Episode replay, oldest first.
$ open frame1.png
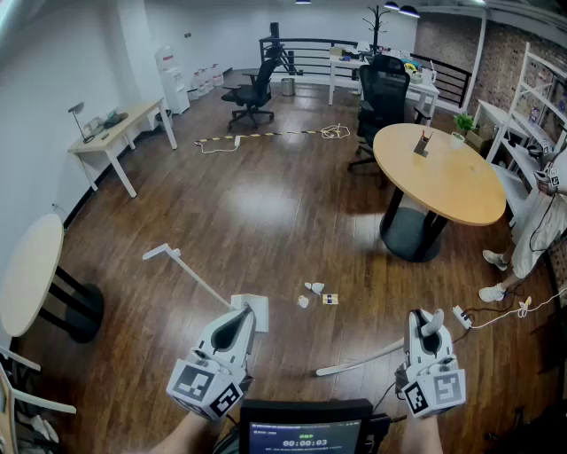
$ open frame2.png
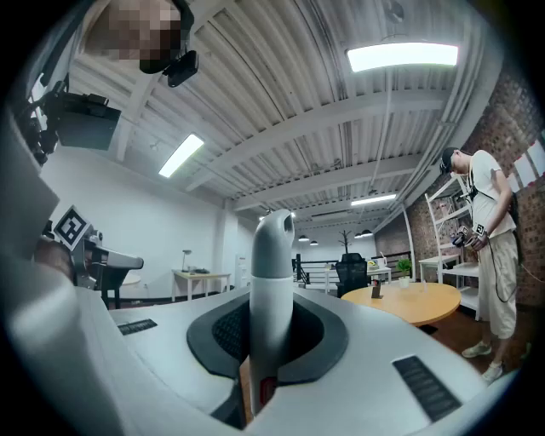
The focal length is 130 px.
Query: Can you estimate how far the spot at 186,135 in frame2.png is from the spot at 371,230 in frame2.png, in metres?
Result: 8.37m
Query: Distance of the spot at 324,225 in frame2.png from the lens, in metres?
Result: 6.49m
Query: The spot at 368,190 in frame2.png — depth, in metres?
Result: 4.21m
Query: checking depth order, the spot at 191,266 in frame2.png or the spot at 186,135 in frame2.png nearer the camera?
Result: the spot at 186,135 in frame2.png
